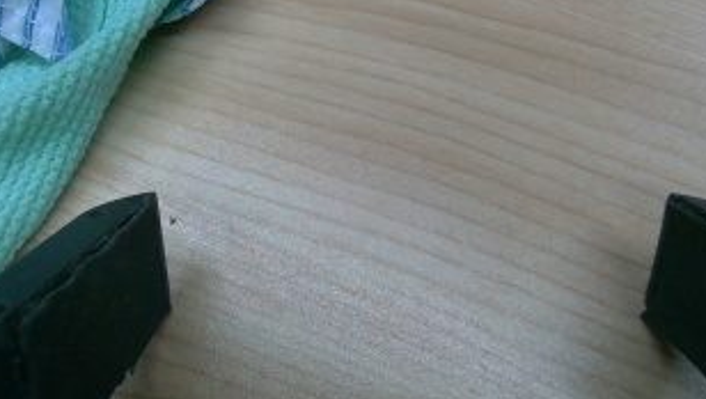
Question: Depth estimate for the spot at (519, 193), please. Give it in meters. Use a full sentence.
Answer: The spot at (519, 193) is at a depth of 0.103 m.

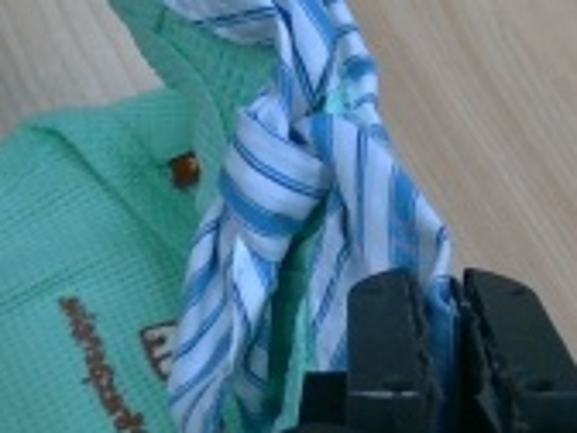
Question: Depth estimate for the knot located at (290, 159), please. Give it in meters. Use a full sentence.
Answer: The knot located at (290, 159) is at a depth of 0.101 m.

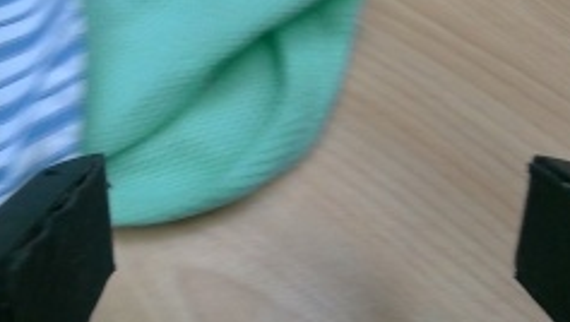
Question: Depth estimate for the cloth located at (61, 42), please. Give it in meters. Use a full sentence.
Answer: The cloth located at (61, 42) is at a depth of 0.143 m.

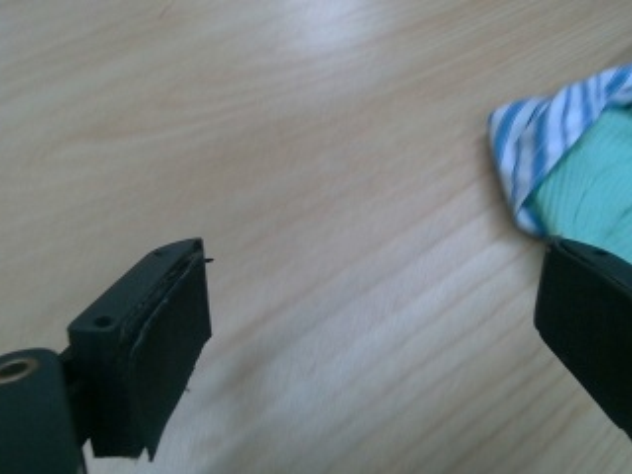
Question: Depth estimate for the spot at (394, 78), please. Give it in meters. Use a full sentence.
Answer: The spot at (394, 78) is at a depth of 0.182 m.

